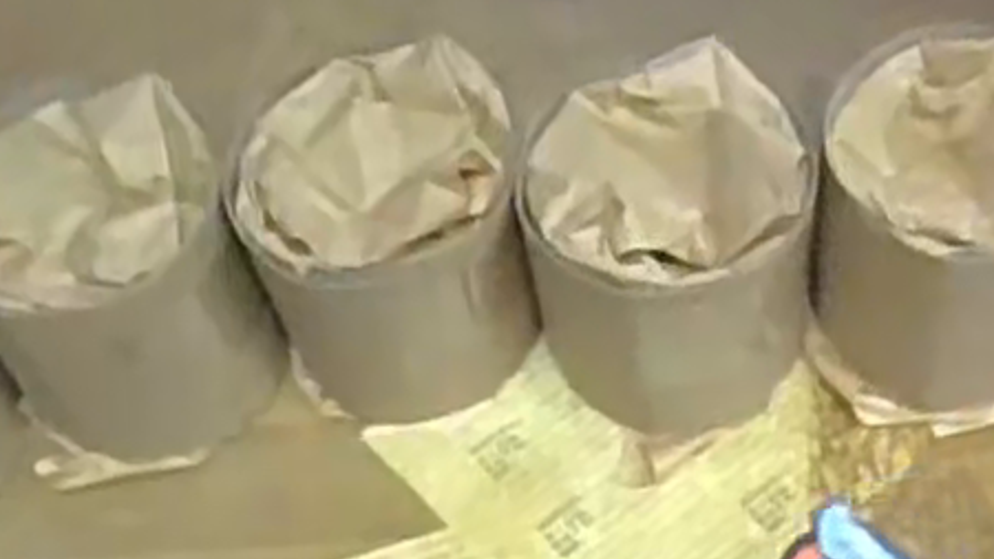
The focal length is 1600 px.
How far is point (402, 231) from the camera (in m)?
0.519
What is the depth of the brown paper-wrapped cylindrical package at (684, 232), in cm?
55.9
